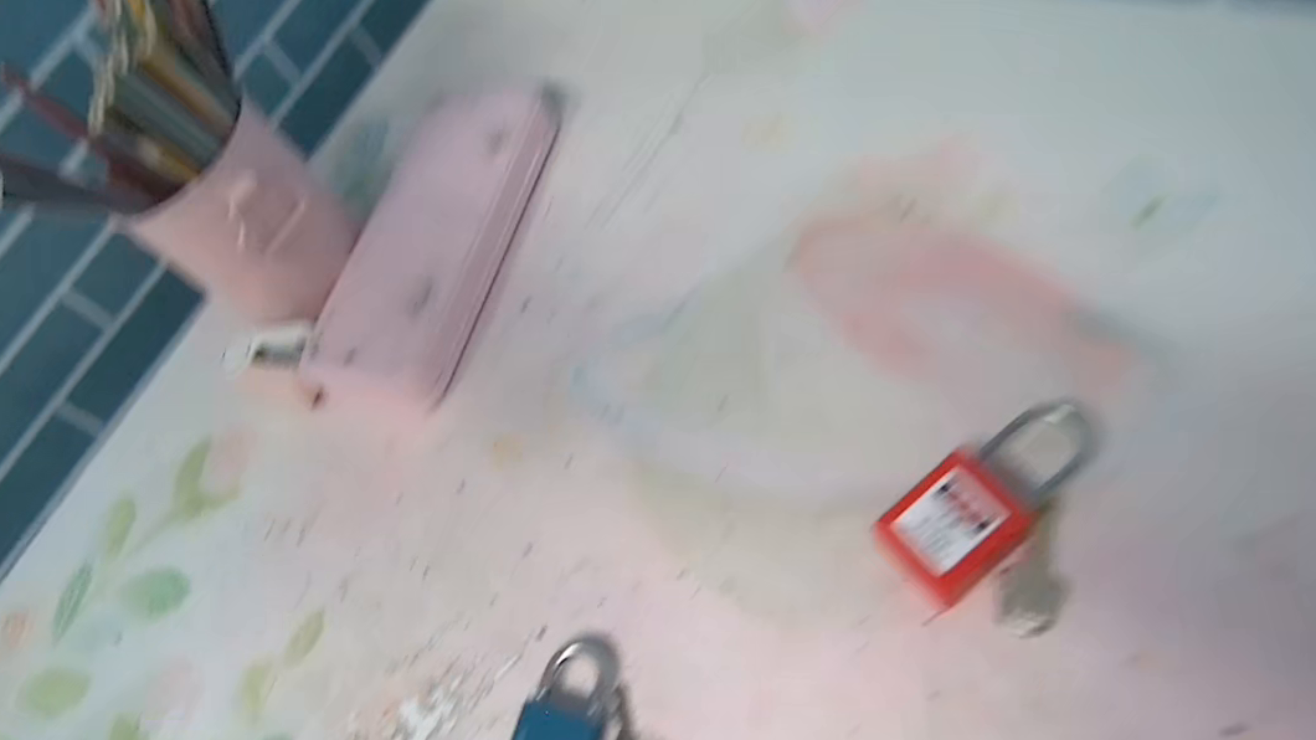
**Question:** After turning this image a quarter turn counterclockwise, is the small blue padlock at x=558, y=735 below or above the red padlock at x=947, y=533? Format: JSON
**Answer:** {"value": "below"}

**Question:** Looking at the front of a transparency of this image, is the red padlock at x=947, y=533 on the right or left of the small blue padlock at x=558, y=735? Format: JSON
**Answer:** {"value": "right"}

